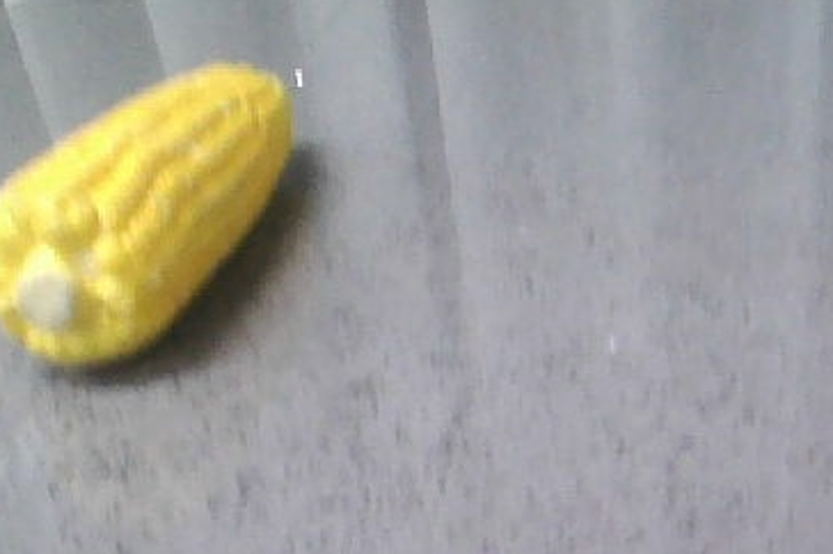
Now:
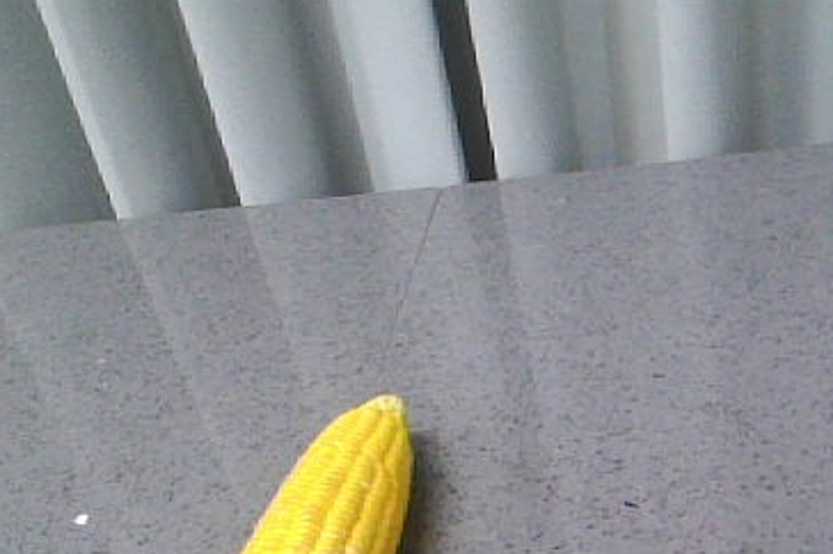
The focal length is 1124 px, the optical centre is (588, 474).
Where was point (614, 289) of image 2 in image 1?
[537, 50]
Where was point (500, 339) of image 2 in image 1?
[407, 82]
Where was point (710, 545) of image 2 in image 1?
[622, 222]
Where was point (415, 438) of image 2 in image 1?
[300, 141]
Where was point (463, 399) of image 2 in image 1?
[360, 121]
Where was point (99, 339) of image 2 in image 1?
out of view
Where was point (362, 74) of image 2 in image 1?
out of view
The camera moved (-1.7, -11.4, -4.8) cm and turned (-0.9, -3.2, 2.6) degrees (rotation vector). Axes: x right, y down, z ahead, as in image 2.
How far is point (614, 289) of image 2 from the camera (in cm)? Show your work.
Match in image 1: (537, 50)
Lens distortion: small
With the camera's turn undone = (537, 50) rotated by (0.9, 3.2, -2.6) degrees = (580, 32)
Disparity in y = 32 − 289 = -257 px
Pixels from centre = 32 − 474 = -442 px
Depth = (focal length × move down − pixels from centre × move ahead) ÷ disparity = (1124 × (-11.4) − (-442) × (-4.8)) ÷ (-257) = (-12813.6 − 2121.6) ÷ (-257) = -14935.2 ÷ (-257) = 58.1 cm
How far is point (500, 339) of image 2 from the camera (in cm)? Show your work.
Match in image 1: (407, 82)
Lens distortion: small
With the camera's turn undone = (407, 82) rotated by (0.9, 3.2, -2.6) degrees = (452, 72)
Disparity in y = 72 − 339 = -267 px
Pixels from centre = 72 − 474 = -402 px
Depth = (focal length × move down − pixels from centre × move ahead) ÷ disparity = (1124 × (-11.4) − (-402) × (-4.8)) ÷ (-267) = (-12813.6 − 1929.6) ÷ (-267) = -14743.2 ÷ (-267) = 55.2 cm
